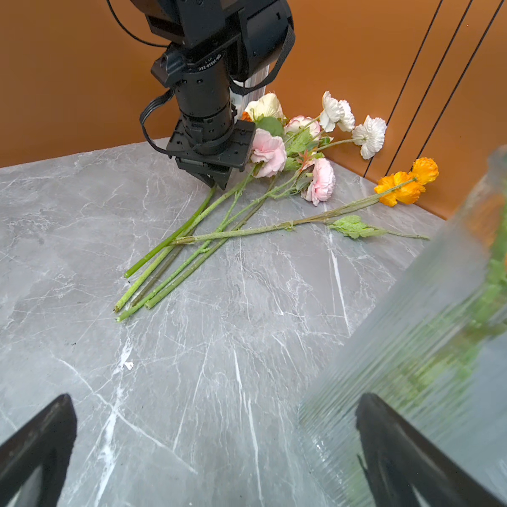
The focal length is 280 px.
**How far am I from the pink bloom at pixel <269, 146>, measured at the fingertips?**
around 387 millimetres

**Please say distance from gripper finger tip until the green leaf at pixel <348, 226>.**
around 369 millimetres

